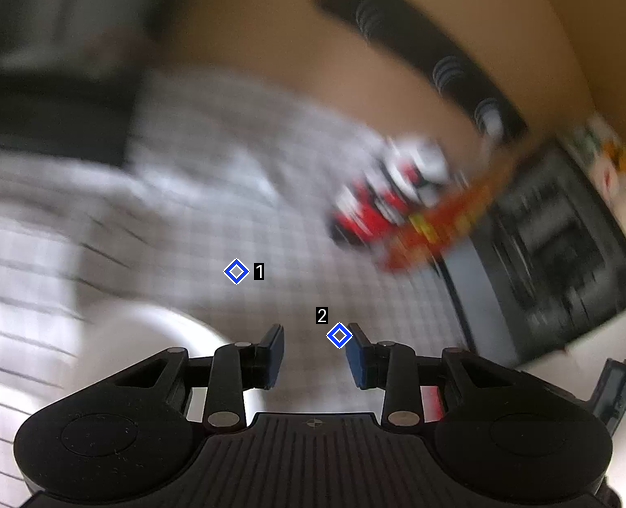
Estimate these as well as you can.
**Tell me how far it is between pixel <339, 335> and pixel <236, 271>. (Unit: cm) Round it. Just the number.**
18

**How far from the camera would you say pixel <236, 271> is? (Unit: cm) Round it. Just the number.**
41

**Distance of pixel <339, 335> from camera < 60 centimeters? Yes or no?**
yes

